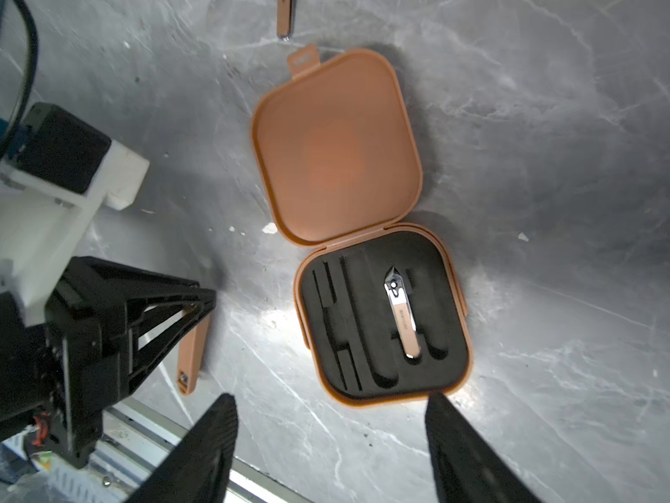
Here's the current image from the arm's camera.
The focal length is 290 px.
Can you measure the spot at pixel <248, 158> to the brown-handled clipper at pixel <192, 345>? Roughly is fine.
150 millimetres
Looking at this photo, what's the depth of the brown-handled clipper at pixel <192, 345>? Roughly is fine.
232 millimetres
Please determine whether the spot at pixel <367, 19> is closer to the camera than the spot at pixel <146, 17>. Yes or no?
yes
Find the depth of the spot at pixel <248, 158>. Roughly is fine.
227 millimetres
